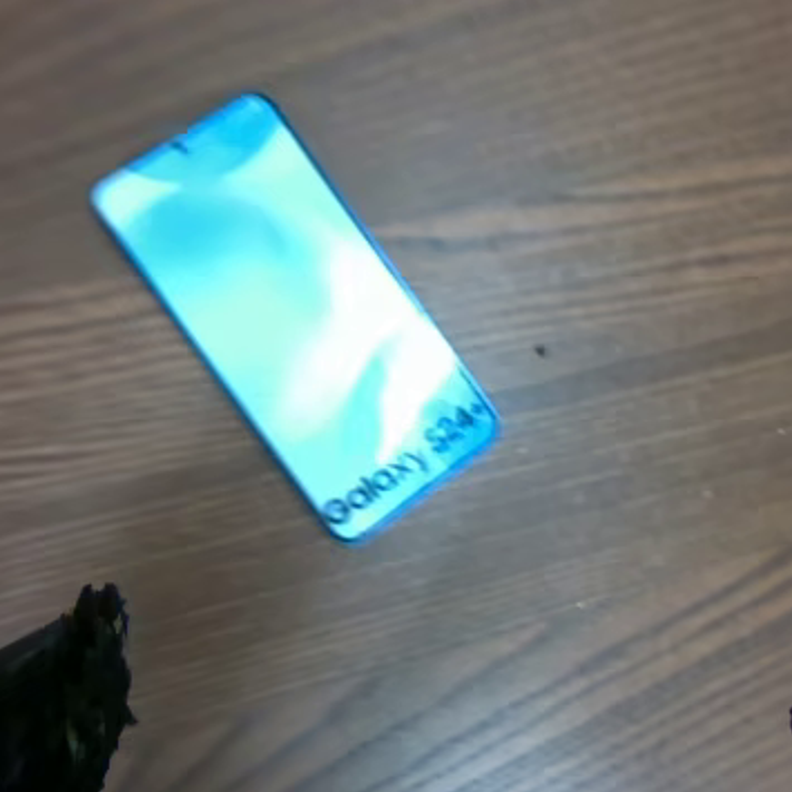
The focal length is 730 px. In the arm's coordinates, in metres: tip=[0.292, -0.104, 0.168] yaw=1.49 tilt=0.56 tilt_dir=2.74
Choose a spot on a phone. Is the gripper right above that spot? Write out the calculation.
Phone: at (257, 257)
Going straight down, the gripper lands at: (379, 518)
Gap right in the picture ≈ -0.046 m
Gap up in the picture ≈ 0.094 m
Picture right, in the arm's axes = (cos(yaw), sin(yaw)) = (cos(1.49), sin(1.49)) = (0.081, 0.997)
Picture up, in the arm's axes = (-sin(yaw), cos(yaw)) = (-0.997, 0.081)
Move = gap right × picture right + gap up × picture up = -0.046 × (0.081, 0.997) + 0.094 × (-0.997, 0.081) = (-0.097, -0.038) m
Goal = tip + move = (0.292, -0.104) + (-0.097, -0.038) = (0.195, -0.142) m
Length of the move = √((-0.097)² + (-0.038)²) = 0.104 m
Lined up (within 0.02 m)? 0.104 ≥ 0.02, so no
